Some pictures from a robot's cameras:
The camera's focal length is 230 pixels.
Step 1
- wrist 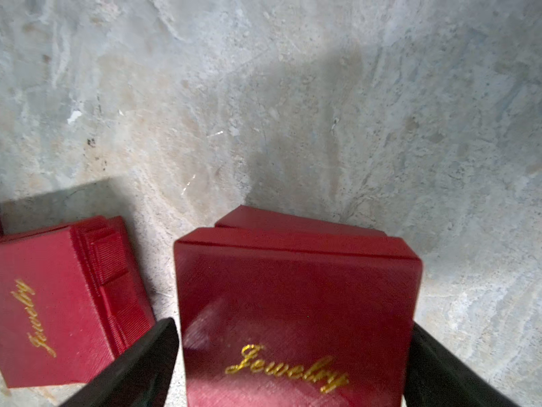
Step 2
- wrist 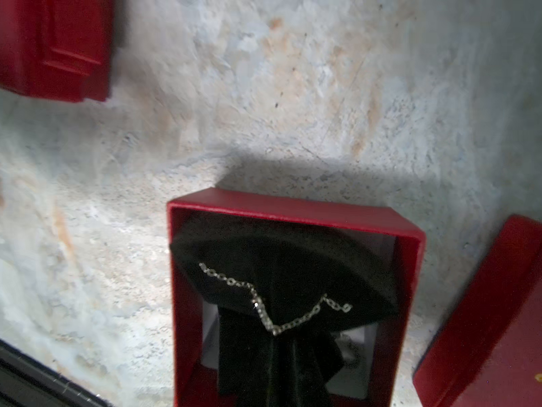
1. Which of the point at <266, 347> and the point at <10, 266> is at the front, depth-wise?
The point at <266, 347>.
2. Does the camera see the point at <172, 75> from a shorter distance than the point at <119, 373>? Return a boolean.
True
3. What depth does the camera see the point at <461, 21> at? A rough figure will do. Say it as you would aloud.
Seventy-six millimetres.
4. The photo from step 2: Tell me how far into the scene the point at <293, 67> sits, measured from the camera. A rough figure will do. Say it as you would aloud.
Eighty-nine millimetres.
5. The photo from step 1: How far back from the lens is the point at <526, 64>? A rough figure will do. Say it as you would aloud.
Ninety-seven millimetres.
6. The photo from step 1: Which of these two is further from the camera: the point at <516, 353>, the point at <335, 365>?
The point at <516, 353>.
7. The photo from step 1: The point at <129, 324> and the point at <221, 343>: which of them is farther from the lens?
The point at <129, 324>.
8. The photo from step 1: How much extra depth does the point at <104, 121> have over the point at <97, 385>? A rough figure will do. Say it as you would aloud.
Seventy-nine millimetres.
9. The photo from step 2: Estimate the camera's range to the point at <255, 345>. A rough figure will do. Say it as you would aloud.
Eighty-eight millimetres.
